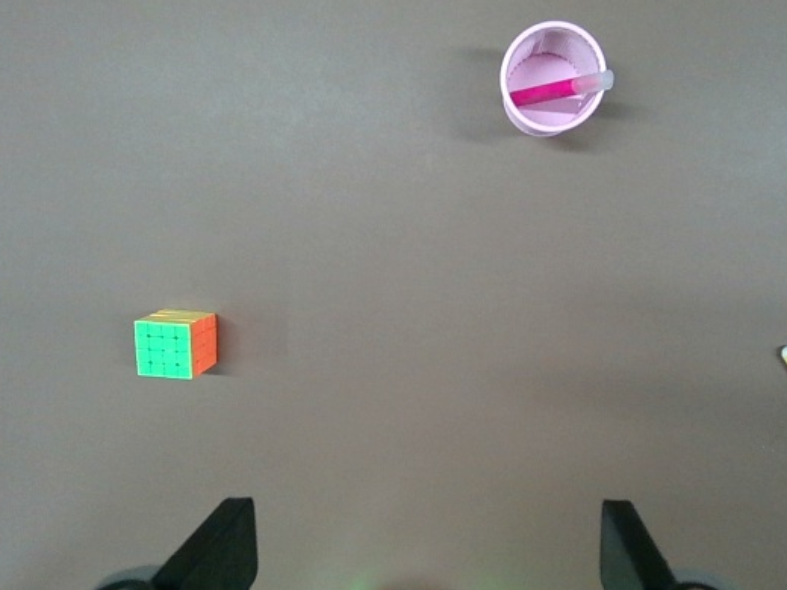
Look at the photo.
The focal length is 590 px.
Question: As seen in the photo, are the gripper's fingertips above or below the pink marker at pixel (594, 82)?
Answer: Below

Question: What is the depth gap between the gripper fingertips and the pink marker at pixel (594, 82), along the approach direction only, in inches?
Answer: 13.8 in

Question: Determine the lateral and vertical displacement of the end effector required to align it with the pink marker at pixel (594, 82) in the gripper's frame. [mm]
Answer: Right: 117 mm / up: 229 mm

